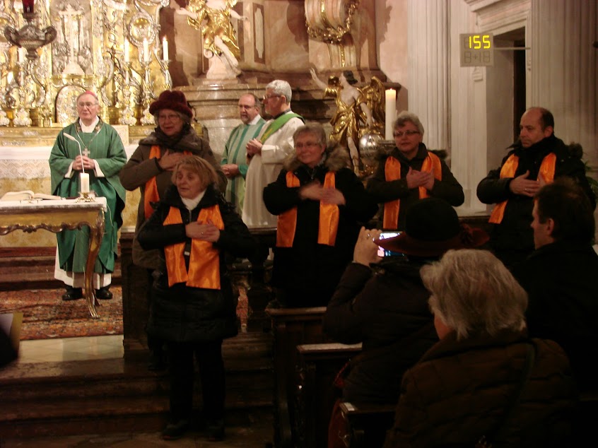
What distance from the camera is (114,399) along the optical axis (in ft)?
17.0

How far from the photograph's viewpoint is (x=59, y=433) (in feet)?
16.5

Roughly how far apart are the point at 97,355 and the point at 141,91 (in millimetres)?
4651

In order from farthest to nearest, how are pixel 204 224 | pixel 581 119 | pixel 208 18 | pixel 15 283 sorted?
pixel 208 18, pixel 15 283, pixel 581 119, pixel 204 224

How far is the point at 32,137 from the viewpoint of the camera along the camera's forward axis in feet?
31.0

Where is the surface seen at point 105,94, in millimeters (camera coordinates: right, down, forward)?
(-2090, -1402, 9898)

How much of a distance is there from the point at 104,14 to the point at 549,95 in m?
5.26

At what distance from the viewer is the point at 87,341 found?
6.30 metres

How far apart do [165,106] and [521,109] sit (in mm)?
4110

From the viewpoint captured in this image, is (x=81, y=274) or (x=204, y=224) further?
(x=81, y=274)

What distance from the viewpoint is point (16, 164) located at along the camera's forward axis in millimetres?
9242

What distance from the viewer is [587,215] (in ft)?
10.6

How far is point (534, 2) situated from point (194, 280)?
3689 millimetres

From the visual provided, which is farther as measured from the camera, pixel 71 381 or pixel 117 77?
pixel 117 77

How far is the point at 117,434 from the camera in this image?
197 inches

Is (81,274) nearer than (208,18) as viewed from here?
Yes

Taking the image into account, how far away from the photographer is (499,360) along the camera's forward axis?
2309mm

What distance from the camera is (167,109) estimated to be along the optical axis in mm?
5246

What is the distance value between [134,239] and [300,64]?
587 cm

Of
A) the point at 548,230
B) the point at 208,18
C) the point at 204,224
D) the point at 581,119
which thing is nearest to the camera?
the point at 548,230

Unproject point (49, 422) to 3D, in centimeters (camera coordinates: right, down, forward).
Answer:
(-137, 109, 505)

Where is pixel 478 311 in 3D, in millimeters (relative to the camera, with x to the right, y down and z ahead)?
(461, 226, 2355)

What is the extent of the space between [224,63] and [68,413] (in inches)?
222
